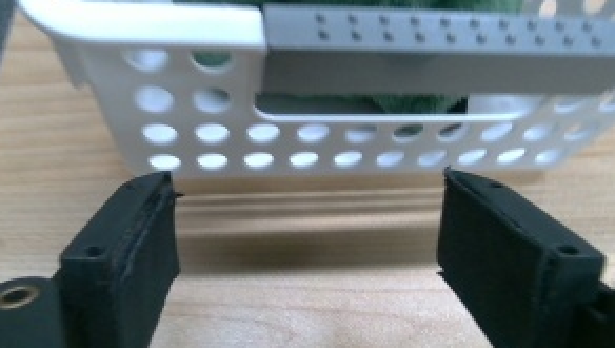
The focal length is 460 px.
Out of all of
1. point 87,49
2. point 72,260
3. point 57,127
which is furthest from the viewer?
point 57,127

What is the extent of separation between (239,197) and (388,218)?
5.1cm

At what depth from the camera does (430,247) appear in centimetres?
15.5

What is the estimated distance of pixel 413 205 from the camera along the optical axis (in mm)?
163

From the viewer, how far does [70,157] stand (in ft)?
0.493

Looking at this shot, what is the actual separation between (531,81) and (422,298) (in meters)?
0.072

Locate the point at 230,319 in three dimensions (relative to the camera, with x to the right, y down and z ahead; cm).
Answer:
(-2.3, 4.2, 13.1)

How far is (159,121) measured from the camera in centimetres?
11.4

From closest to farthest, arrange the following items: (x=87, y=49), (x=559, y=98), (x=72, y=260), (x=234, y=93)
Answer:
1. (x=72, y=260)
2. (x=87, y=49)
3. (x=234, y=93)
4. (x=559, y=98)

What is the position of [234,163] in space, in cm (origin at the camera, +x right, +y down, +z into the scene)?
(-2.3, -0.3, 14.0)

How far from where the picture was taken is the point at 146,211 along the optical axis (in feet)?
0.269

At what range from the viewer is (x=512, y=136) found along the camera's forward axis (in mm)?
147

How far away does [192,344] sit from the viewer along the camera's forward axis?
12.6cm

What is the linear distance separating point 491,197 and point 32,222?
0.131 m

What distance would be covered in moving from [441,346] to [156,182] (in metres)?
0.098

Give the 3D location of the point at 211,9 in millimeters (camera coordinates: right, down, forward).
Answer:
(-18, -31, 86)

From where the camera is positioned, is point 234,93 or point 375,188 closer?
point 234,93

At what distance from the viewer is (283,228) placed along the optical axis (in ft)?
0.491

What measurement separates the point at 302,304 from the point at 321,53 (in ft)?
0.262

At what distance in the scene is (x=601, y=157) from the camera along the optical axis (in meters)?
0.190

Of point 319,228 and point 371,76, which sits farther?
point 319,228

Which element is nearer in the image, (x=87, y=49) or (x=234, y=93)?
(x=87, y=49)

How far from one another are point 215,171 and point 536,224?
0.091 metres
